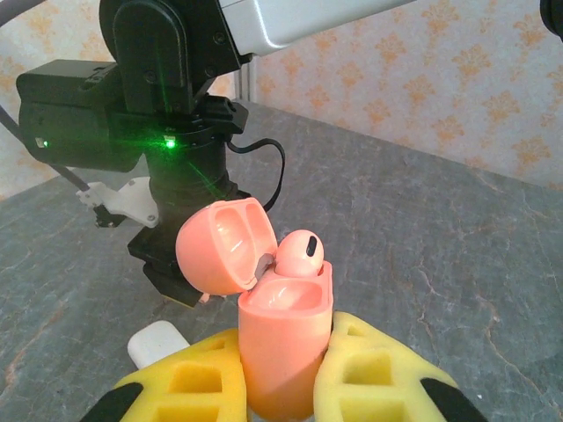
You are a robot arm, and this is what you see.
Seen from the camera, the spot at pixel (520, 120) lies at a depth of 586 millimeters.
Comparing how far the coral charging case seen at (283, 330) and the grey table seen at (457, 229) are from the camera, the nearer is the coral charging case.
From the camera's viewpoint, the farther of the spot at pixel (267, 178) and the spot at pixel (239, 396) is the spot at pixel (267, 178).
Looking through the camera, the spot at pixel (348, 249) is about 439 millimeters away.
